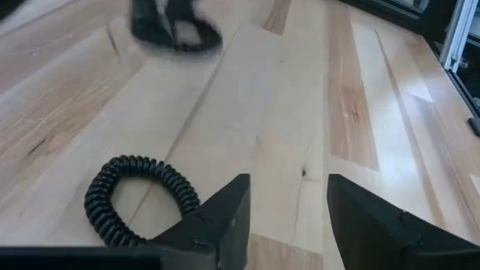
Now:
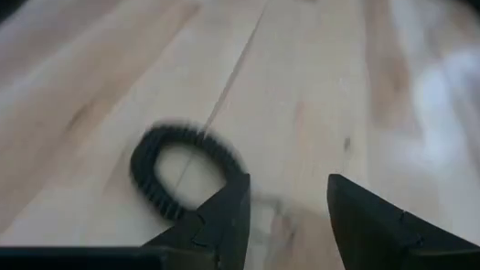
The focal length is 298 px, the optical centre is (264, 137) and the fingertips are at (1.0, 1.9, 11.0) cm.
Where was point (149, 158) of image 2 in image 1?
[107, 189]
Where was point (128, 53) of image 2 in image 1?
[90, 86]
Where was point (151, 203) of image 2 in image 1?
[103, 238]
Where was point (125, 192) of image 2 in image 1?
[79, 226]
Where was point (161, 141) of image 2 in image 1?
[120, 172]
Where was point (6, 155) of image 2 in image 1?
out of view
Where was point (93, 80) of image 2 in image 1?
[53, 113]
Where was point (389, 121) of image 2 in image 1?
[345, 150]
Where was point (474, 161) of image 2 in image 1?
[425, 187]
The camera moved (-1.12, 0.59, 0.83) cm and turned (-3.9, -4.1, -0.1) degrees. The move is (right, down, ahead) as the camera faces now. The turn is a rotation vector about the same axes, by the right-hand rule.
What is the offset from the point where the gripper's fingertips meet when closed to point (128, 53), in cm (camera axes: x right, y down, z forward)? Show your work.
Match in image 1: (90, 86)
Lens distortion: small
Without the rotation = (90, 86) rotated by (3.9, 4.1, 0.1) degrees = (115, 67)
Disparity in y = 67 - 53 = 14 px
Pixels from centre = 67 - 137 = -70 px
Depth = (focal length × move down - pixels from centre × move ahead) / disparity = (298 × 0.59 - (-70) × 0.83) / 14 = (175.82 - (-58.1)) / 14 = 233.92 / 14 = 16.7 cm
Right of the camera = (x - centre x) × depth / focal length = (128 - 264) × 16.7 / 298 = -7.6 cm
Down from the camera = (y - centre y) × depth / focal length = (53 - 137) × 16.7 / 298 = -4.7 cm
From the fingertips = (right, down, depth) - fingertips = (-7.6, -4.7, 16.7) - (1.0, 1.9, 11.0) = (-8.6, -6.6, 5.7) cm
Between the fingers? no
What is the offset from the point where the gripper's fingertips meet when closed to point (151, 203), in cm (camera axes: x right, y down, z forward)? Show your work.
Match in image 1: (103, 238)
Lens distortion: small
Without the rotation = (103, 238) rotated by (3.9, 4.1, 0.1) degrees = (132, 213)
Disparity in x = 132 - 151 = -19 px
Pixels from centre = 132 - 264 = -132 px
Depth = (focal length × move right - pixels from centre × move ahead) / disparity = (298 × (-1.12) - (-132) × 0.83) / (-19) = (-333.76 - (-109.56)) / (-19) = -224.2 / (-19) = 11.8 cm
Right of the camera = (x - centre x) × depth / focal length = (151 - 264) × 11.8 / 298 = -4.5 cm
Down from the camera = (y - centre y) × depth / focal length = (203 - 137) × 11.8 / 298 = 2.6 cm
From the fingertips = (right, down, depth) - fingertips = (-4.5, 2.6, 11.8) - (1.0, 1.9, 11.0) = (-5.5, 0.7, 0.8) cm
Between the fingers? no
